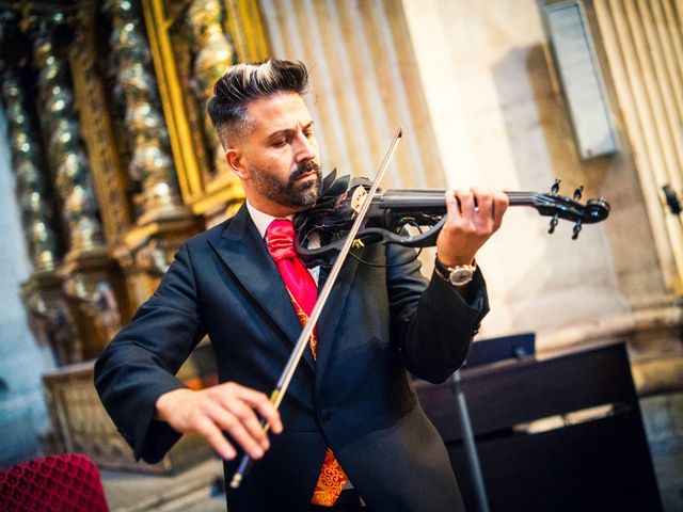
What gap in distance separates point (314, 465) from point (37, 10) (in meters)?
5.96

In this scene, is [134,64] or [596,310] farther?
[134,64]

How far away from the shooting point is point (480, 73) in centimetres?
356

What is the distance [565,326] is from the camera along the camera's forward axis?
3387 mm

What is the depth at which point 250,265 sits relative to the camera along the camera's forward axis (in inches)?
57.1

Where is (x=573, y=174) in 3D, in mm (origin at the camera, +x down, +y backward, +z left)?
(-477, -3582, -1357)

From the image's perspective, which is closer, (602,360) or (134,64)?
(602,360)

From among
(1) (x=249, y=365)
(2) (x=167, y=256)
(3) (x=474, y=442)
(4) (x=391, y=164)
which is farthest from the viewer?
(2) (x=167, y=256)

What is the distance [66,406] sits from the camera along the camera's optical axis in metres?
5.54

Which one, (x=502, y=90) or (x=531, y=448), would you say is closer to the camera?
(x=531, y=448)

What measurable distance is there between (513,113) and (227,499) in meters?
2.87

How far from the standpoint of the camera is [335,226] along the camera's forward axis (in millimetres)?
1519

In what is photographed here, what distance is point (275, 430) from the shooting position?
0.96 m

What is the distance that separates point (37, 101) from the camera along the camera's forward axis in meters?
6.60

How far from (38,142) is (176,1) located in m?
2.80

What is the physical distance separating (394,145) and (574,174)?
2422mm

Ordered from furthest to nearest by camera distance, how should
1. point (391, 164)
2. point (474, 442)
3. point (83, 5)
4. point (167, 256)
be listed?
point (83, 5)
point (167, 256)
point (391, 164)
point (474, 442)

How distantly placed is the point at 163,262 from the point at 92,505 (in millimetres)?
2972

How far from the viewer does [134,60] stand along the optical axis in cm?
511

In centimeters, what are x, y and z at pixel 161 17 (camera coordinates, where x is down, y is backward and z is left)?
(-192, -493, 145)

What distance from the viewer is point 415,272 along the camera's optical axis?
60.9 inches

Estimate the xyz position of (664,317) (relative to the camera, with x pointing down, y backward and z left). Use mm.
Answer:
(332, -3318, -1749)

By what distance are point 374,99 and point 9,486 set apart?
8.51 ft
